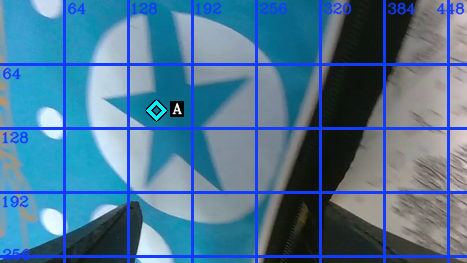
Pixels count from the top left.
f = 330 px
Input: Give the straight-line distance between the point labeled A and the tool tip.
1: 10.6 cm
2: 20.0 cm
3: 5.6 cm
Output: 3
